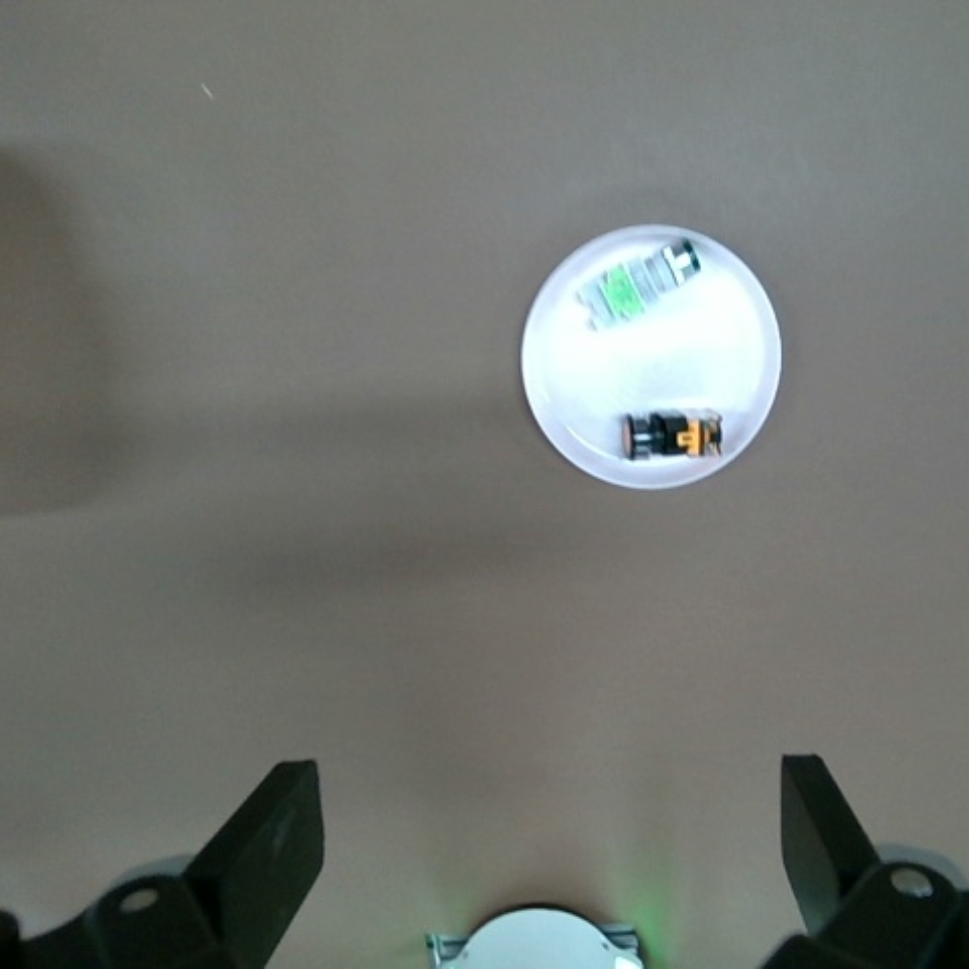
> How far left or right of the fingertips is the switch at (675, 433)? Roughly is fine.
Right 7 centimeters.
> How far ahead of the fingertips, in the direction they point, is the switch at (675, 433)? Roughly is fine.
Approximately 39 centimeters.
